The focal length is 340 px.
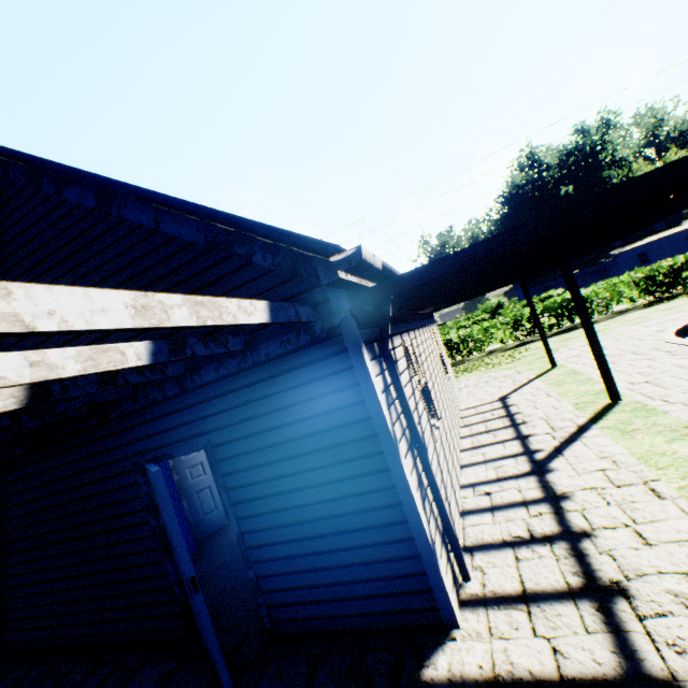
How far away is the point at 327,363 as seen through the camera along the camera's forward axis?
10.8ft

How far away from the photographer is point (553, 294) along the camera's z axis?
111ft

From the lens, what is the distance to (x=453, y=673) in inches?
107

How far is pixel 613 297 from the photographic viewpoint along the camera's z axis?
704 inches

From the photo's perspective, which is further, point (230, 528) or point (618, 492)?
point (230, 528)

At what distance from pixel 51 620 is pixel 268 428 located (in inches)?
192

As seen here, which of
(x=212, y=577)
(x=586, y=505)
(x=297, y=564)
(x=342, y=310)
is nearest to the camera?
(x=342, y=310)

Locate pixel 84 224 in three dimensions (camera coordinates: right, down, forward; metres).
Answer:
(-3.14, -1.45, 4.16)

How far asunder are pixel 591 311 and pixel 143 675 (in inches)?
854

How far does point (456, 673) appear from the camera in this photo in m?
2.70

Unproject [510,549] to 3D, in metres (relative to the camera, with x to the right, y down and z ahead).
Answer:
(1.84, 2.29, 3.82)

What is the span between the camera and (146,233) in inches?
152

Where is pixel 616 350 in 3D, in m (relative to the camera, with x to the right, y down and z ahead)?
(8.39, 0.22, 10.59)

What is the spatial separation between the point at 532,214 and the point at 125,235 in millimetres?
73876

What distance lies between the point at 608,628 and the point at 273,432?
3164mm

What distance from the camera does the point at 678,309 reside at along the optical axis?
535 inches

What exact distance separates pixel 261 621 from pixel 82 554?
2668 millimetres

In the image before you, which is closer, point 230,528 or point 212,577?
point 212,577

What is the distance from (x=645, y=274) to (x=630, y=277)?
2.13ft

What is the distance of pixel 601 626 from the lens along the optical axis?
2.67 metres

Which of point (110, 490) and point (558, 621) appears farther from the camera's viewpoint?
point (110, 490)

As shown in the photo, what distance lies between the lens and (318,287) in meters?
3.26

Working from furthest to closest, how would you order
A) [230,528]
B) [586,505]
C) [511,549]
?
[230,528] > [586,505] > [511,549]
